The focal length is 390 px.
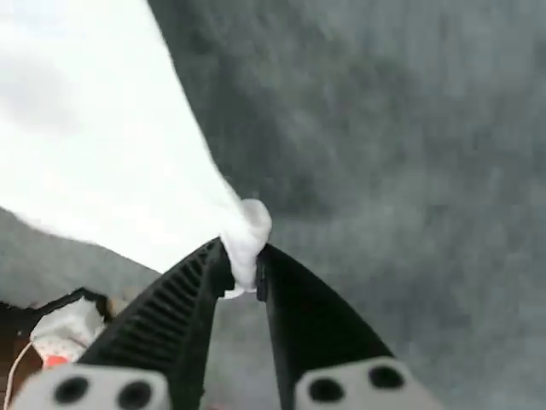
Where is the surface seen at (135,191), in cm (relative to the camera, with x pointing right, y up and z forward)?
(-6.3, 0.4, 18.5)

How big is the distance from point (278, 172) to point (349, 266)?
6.7 centimetres

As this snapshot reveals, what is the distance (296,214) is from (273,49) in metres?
0.08

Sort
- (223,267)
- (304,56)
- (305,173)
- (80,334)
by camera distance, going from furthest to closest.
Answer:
(80,334)
(305,173)
(304,56)
(223,267)

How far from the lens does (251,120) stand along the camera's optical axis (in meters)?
0.17

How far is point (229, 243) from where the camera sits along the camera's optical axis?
0.431ft

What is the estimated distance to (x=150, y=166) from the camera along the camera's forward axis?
175mm

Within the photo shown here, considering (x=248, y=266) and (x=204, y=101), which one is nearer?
(x=248, y=266)

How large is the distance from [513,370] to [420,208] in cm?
13.8

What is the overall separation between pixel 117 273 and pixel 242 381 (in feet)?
0.41

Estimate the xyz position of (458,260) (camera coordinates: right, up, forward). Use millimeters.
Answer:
(94, -30, 192)

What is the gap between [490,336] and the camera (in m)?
0.22

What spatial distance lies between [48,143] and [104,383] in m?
0.14

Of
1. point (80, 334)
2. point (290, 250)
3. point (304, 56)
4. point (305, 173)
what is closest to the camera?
point (304, 56)

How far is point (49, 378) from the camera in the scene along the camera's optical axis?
0.07 m

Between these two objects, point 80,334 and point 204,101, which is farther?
point 80,334

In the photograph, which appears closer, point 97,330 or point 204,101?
point 204,101

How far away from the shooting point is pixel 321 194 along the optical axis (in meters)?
0.18

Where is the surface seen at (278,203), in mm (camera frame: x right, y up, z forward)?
(5, -2, 189)

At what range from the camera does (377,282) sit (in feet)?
0.69

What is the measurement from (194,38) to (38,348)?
0.755ft

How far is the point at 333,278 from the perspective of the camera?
0.21m

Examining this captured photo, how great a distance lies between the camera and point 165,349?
86 millimetres
